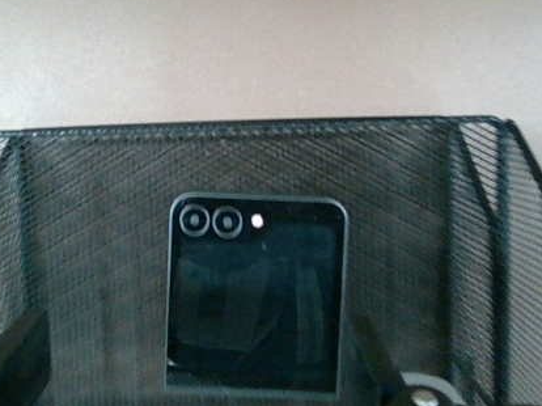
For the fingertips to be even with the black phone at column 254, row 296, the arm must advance 4 centimetres.
